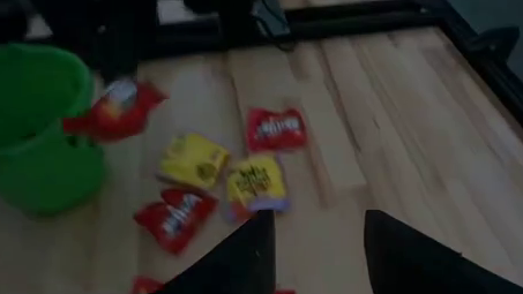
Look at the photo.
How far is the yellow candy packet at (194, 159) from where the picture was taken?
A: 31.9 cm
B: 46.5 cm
B
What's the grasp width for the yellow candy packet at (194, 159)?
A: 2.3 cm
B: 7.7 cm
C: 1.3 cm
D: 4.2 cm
B
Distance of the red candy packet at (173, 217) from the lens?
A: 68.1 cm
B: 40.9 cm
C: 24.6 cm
B
